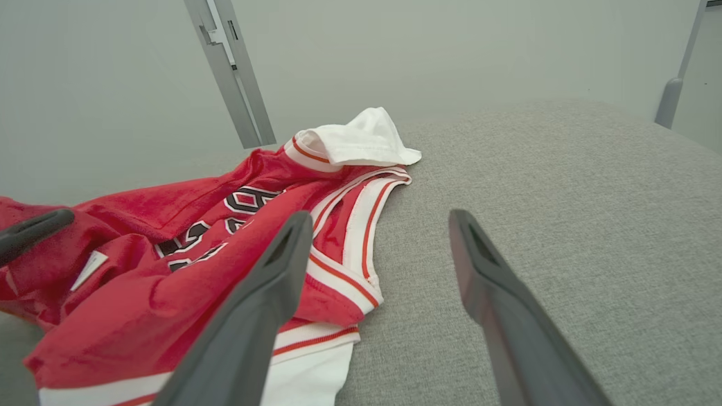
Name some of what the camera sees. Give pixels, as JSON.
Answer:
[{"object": "garment", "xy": [153, 278]}]

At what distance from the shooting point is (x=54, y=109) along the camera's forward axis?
0.696 meters

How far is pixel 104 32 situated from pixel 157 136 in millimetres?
214

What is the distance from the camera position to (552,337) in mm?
66

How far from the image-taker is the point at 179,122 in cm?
73.2

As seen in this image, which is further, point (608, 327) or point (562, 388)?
point (608, 327)

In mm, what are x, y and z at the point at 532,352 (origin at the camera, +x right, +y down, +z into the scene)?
(33, 29, 65)

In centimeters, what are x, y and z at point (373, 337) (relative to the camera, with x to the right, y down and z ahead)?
(0.7, 7.8, 20.1)

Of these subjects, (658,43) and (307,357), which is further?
(658,43)

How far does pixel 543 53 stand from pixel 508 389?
2.650 ft

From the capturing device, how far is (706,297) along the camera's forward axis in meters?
0.188

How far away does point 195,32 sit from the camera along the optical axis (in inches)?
25.18

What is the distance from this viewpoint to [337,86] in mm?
713

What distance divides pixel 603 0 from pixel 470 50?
10.97 inches

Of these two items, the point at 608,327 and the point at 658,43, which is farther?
the point at 658,43

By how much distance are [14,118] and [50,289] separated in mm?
748

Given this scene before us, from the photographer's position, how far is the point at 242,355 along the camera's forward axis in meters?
0.067

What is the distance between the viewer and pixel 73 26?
0.615 metres
